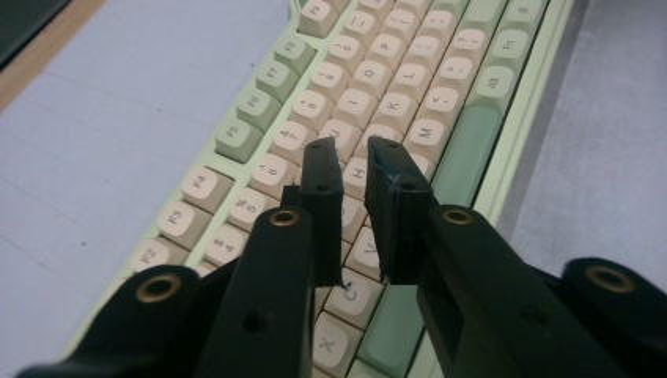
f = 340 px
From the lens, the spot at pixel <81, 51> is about 29.6 centimetres away.
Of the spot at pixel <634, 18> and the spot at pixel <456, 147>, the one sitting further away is the spot at pixel <634, 18>.
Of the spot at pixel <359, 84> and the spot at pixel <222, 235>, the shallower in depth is the spot at pixel <222, 235>.
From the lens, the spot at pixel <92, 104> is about 26.1 centimetres away.
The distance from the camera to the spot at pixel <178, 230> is 14.7 centimetres.
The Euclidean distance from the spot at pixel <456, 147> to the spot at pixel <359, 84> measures 5.7 centimetres.
